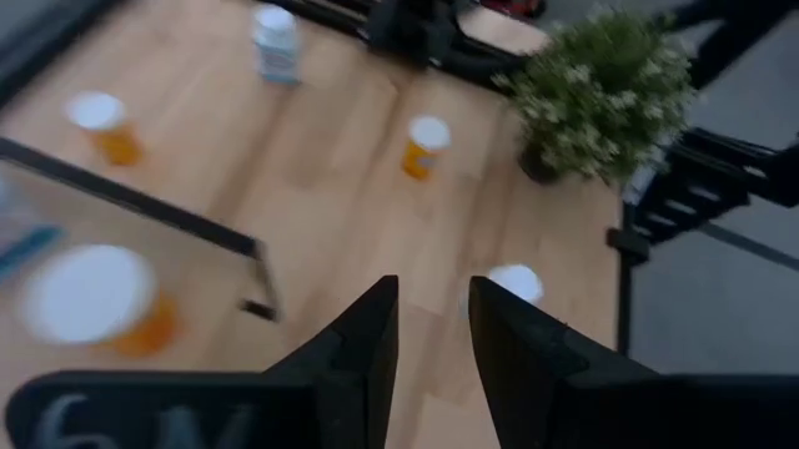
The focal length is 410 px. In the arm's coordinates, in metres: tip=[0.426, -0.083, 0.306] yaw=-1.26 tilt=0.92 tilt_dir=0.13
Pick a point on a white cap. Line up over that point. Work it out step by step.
White cap: at (90, 292)
Spot straight below the gripper: (336, 420)
Offset right in the picture ≈ -0.132 m
Offset up in the picture ≈ 0.029 m
Picture right, in the arm's axes = (cos(yaw), sin(yaw)) = (cos(-1.26), sin(-1.26)) = (0.306, -0.952)
Picture up, in the arm's axes = (-sin(yaw), cos(yaw)) = (0.952, 0.306)
Move = offset right × picture right + offset up × picture up = -0.132 × (0.306, -0.952) + 0.029 × (0.952, 0.306) = (-0.013, 0.135) m
Goal = tip + move = (0.426, -0.083) + (-0.013, 0.135) = (0.413, 0.052) m
Distance to move = √((-0.013)² + 0.135²) = 0.136 m
Lined up before the move (within 0.02 m)? 0.136 ≥ 0.02, so no
